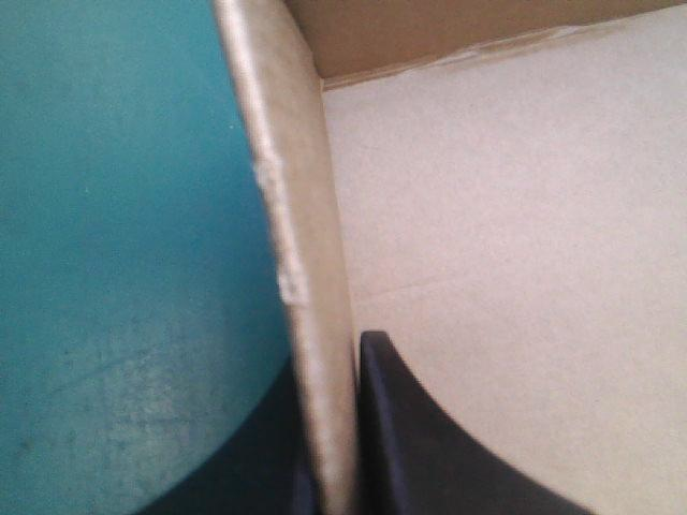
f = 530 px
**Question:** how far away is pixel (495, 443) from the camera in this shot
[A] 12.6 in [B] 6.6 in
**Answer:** B

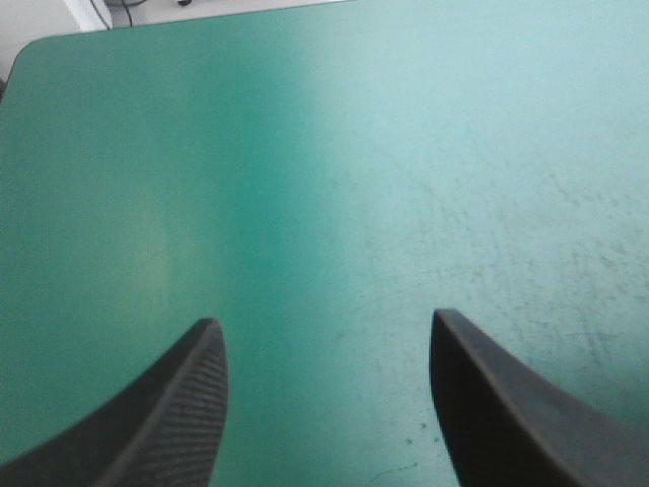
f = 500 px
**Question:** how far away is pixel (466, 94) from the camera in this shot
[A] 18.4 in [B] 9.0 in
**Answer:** A

